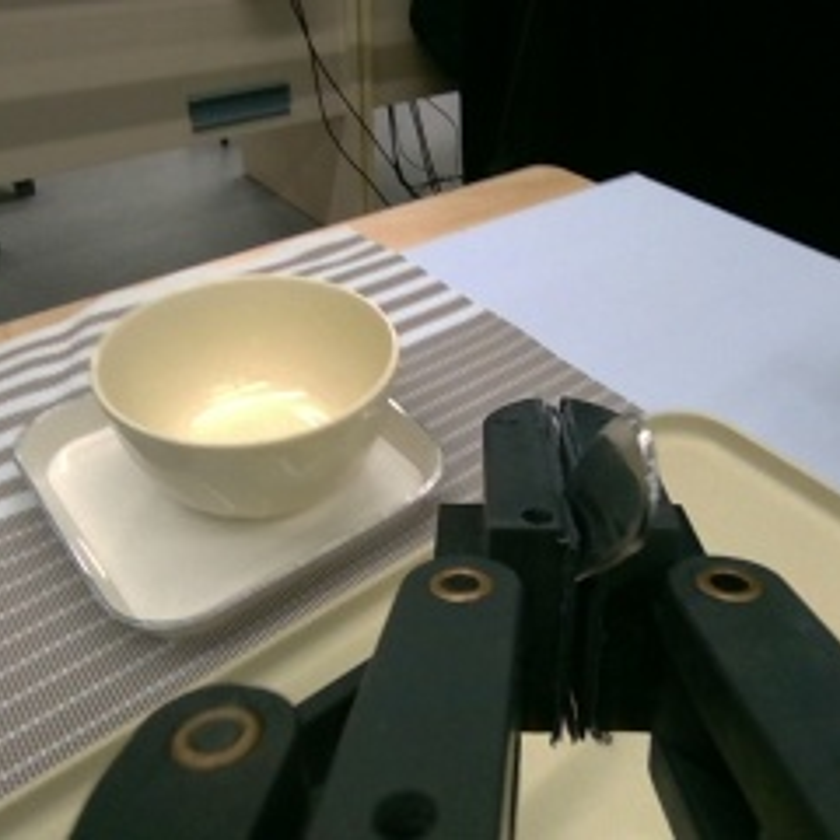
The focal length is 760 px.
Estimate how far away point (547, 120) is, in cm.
152.7
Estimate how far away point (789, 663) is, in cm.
6.1
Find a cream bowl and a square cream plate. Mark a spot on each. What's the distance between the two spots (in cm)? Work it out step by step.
Cream bowl: pixel (243, 369), depth ~ 35.7 cm
Square cream plate: pixel (176, 565), depth ~ 30.3 cm
Difference in the image plane ~ 8.3 cm
Depth difference = 35.7 - 30.3 = 5.4 cm
Total distance = sqrt(difference in the image plane**2 + depth difference**2) = sqrt(8.3**2 + 5.4**2) = 9.9 cm
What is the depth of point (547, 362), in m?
0.432
